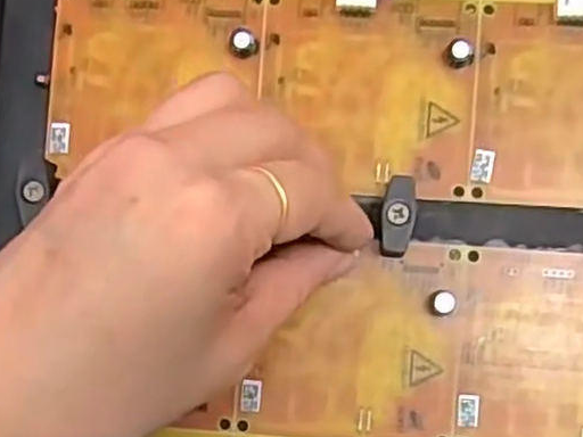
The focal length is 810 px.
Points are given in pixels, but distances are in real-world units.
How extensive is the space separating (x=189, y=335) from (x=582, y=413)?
13.9 cm

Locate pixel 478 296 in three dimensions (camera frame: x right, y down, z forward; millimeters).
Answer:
(61, 27, 265)

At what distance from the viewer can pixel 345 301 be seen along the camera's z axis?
26.7 cm

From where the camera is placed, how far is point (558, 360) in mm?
261

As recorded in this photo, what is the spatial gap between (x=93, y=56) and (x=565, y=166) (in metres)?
0.162

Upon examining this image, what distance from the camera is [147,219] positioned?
0.612 ft

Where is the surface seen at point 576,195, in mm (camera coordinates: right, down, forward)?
(93, -6, 270)

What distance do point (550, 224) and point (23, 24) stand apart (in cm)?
19.0

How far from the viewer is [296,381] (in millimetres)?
264

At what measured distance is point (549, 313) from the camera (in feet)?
0.865

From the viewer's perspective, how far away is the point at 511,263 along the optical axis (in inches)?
10.49

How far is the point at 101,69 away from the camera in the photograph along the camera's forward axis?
285mm

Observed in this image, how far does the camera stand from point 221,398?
0.264m

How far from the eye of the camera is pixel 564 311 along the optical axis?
26.4 centimetres

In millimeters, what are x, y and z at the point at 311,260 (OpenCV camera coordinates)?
(6, 14, 247)

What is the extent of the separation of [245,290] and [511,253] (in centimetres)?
9.4

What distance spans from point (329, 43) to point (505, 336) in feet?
0.371

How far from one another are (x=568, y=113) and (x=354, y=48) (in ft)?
0.240
